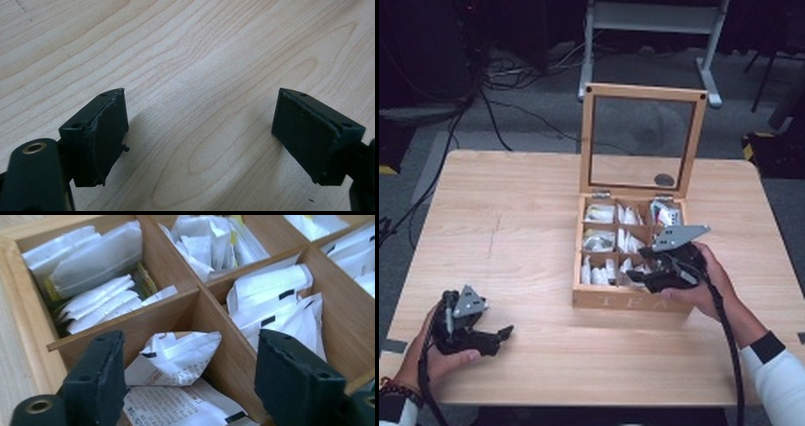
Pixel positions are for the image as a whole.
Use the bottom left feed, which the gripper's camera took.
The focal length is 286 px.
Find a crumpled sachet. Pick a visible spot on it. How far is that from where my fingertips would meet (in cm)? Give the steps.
Where the fingertips would meet: at (189, 347), depth ≈ 11.2 cm
Crumpled sachet: at (178, 361), depth ≈ 13.1 cm
Ahead = object depth - fingertip depth = 13.1 - 11.2 = 1.9 cm
Right of the fingertips ≈ -0.3 cm
Down from the fingertips ≈ 0.8 cm
Total distance = √(ahead² + right² + down²) = √(1.9² + (-0.3)² + 0.8²) = 2.1 cm
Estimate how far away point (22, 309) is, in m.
0.122
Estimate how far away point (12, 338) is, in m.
0.197
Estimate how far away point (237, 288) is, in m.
0.140
